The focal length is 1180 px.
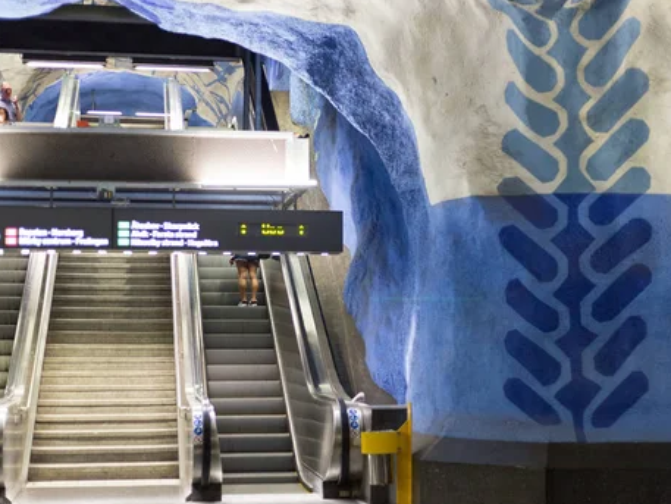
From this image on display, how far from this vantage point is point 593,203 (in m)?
8.37

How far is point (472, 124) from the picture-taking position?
28.3 feet

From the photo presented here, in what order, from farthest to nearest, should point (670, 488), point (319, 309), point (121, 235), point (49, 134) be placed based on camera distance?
point (319, 309) → point (49, 134) → point (121, 235) → point (670, 488)

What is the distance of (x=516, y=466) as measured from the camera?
821 cm

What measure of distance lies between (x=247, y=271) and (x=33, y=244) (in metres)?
5.95

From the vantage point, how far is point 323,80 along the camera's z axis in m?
10.8

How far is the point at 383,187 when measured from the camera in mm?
12157

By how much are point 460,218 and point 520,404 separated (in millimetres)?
1441

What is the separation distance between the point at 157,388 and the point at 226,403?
1098mm

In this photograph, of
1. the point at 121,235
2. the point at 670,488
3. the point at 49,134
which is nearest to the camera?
the point at 670,488

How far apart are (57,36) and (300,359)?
199 inches

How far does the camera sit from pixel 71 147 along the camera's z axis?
484 inches

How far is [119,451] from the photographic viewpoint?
12719mm

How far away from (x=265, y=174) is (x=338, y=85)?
196 cm

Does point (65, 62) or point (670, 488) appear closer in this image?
point (670, 488)

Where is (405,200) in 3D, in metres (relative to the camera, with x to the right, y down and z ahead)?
(0.60, -0.44, 10.14)

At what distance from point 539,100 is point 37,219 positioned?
162 inches

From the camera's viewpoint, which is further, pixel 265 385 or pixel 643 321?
pixel 265 385

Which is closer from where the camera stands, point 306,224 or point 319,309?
point 306,224

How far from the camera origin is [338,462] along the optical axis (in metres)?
11.0

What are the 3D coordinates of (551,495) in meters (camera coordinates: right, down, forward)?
(1.48, 1.67, 8.12)

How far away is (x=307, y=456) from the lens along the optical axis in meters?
12.2

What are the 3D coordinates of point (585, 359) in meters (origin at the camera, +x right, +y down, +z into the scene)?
(1.76, 0.76, 8.33)
